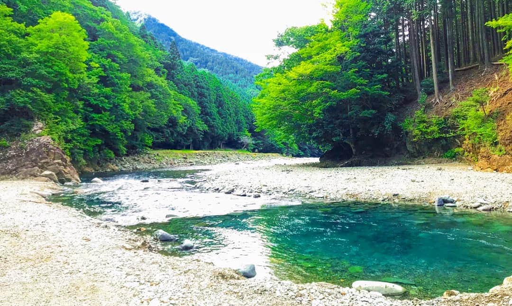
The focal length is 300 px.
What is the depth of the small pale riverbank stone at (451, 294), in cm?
385.9
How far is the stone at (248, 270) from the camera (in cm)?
474.6
